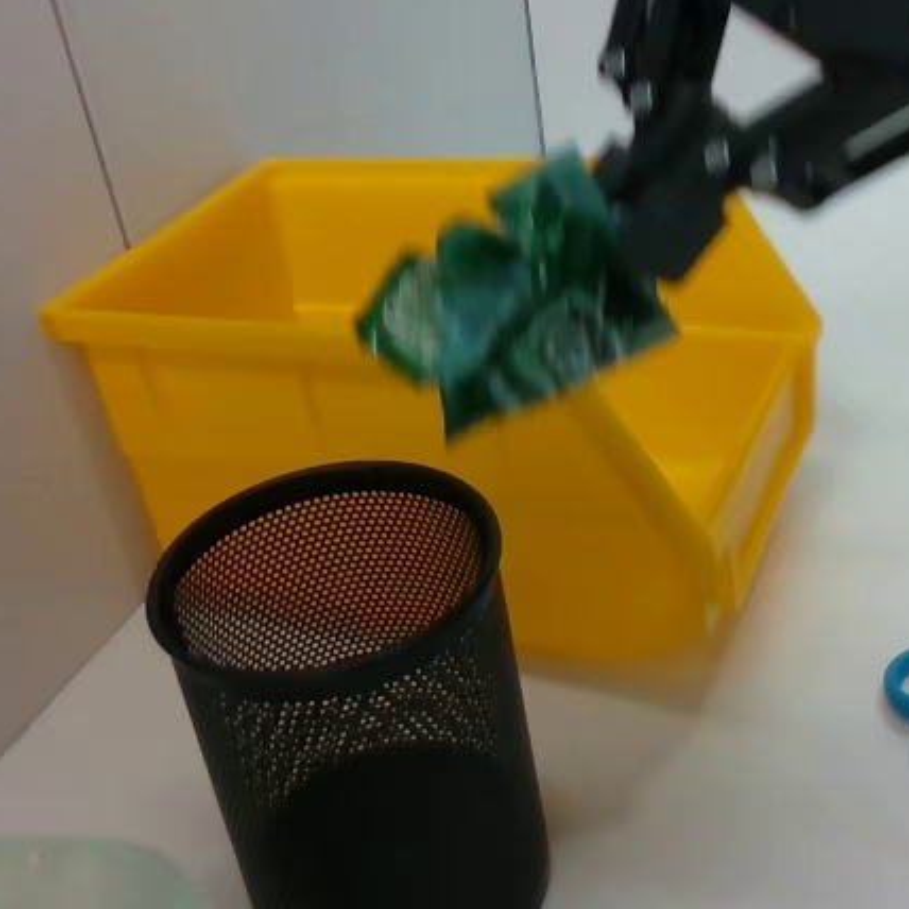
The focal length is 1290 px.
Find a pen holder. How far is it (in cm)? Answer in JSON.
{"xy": [328, 610], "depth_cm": 34.1}
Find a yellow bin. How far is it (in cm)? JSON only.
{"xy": [633, 493], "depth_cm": 34.5}
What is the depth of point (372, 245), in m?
0.50
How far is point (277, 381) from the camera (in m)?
0.39
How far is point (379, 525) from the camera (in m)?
0.33
